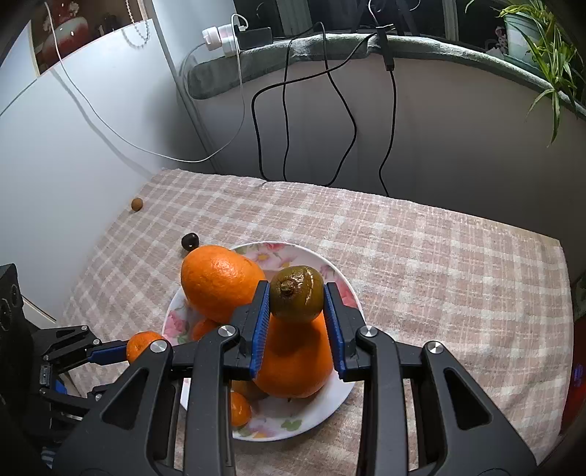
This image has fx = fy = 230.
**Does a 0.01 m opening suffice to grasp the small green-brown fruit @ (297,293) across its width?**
nope

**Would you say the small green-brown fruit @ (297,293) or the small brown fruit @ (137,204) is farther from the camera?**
small brown fruit

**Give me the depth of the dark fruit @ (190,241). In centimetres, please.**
26.9

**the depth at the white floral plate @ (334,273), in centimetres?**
18.4

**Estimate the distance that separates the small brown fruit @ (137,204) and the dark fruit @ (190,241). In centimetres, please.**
22.7

